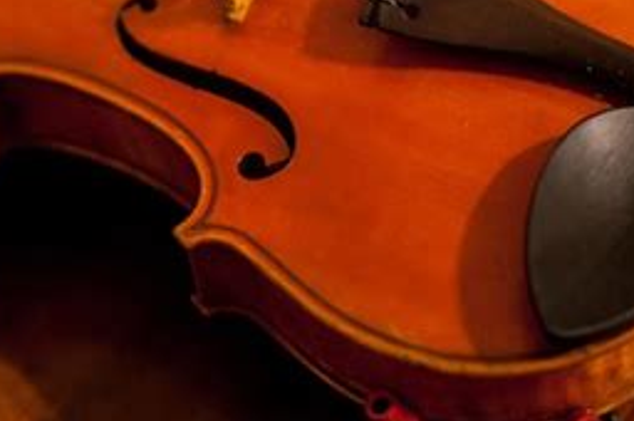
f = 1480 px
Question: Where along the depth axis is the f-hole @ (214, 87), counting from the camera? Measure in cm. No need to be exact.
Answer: ~40cm.

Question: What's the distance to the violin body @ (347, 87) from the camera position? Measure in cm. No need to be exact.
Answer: ~39cm.

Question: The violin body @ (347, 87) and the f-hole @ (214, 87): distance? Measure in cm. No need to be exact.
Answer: ~4cm.

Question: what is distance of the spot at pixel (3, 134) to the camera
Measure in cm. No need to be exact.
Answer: ~45cm.

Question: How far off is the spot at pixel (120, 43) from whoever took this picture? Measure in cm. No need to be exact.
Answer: ~42cm.

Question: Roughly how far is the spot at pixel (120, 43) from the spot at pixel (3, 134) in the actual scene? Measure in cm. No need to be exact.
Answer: ~5cm.

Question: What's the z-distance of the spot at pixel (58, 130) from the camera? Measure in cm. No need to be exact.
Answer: ~44cm.

